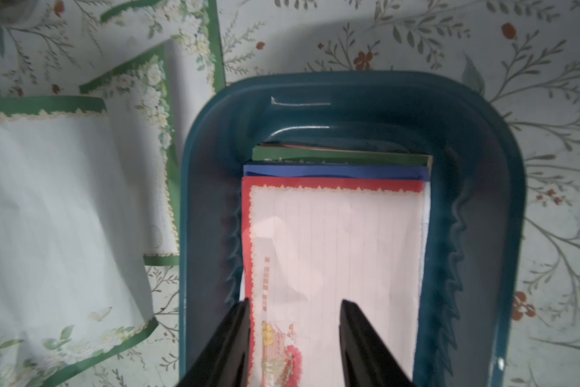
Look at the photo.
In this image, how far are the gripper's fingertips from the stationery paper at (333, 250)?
About 76 mm.

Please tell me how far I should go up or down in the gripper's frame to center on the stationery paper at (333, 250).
28 mm down.

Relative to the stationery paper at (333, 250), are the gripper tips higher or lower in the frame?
Lower.

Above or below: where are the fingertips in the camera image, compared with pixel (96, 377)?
Above.

